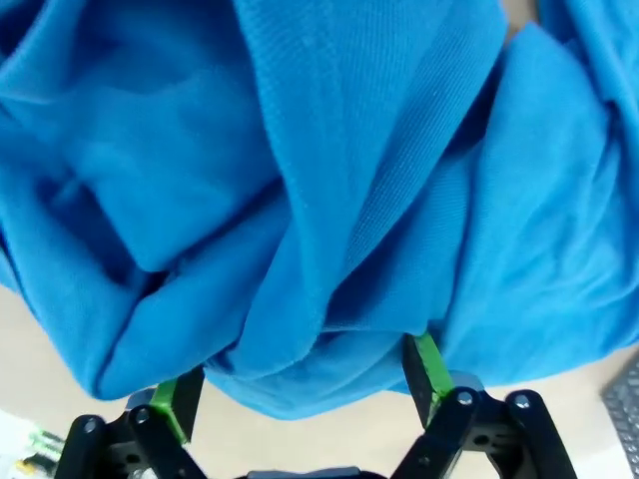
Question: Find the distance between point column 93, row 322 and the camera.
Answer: Point column 93, row 322 sits about 8 cm away.

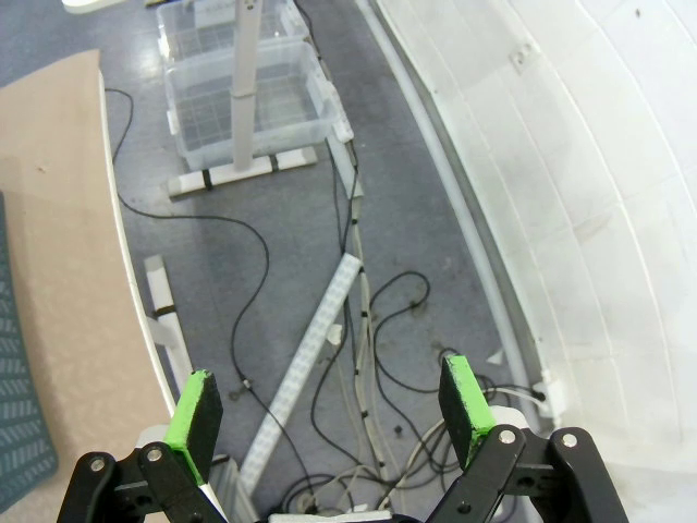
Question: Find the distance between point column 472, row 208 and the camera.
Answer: Point column 472, row 208 sits about 138 cm away.

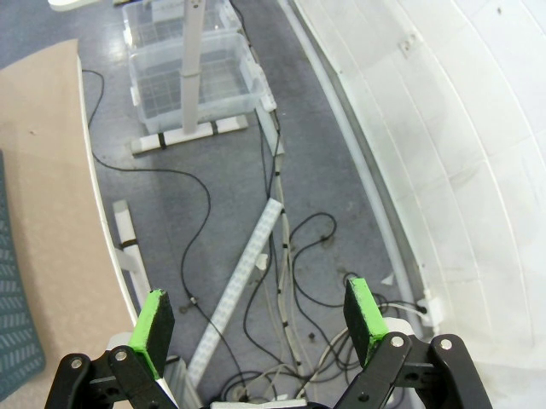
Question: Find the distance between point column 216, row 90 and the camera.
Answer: Point column 216, row 90 sits about 132 cm away.

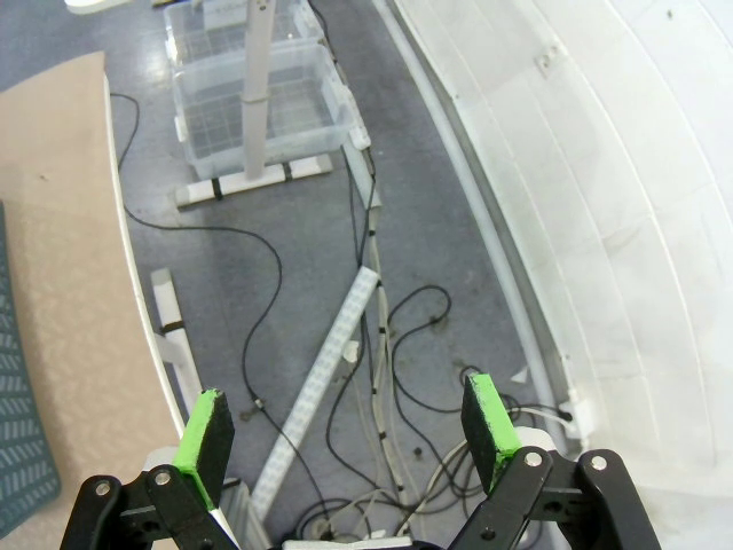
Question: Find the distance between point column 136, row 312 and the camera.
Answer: Point column 136, row 312 sits about 29 cm away.

